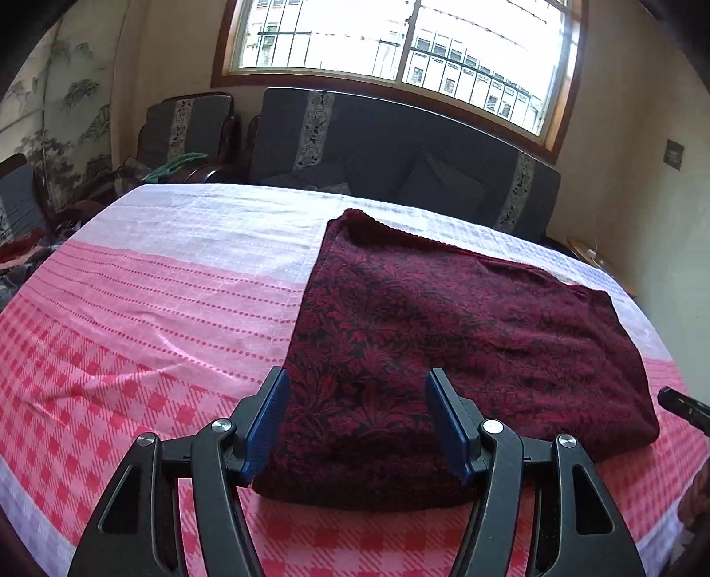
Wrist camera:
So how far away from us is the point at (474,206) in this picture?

1.073 metres.

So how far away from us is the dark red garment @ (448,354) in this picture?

0.171 metres.

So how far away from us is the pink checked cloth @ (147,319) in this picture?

0.189 metres.

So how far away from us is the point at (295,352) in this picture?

0.159 metres.

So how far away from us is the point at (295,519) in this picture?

0.112 metres.

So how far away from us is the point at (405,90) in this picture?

1.027 metres.

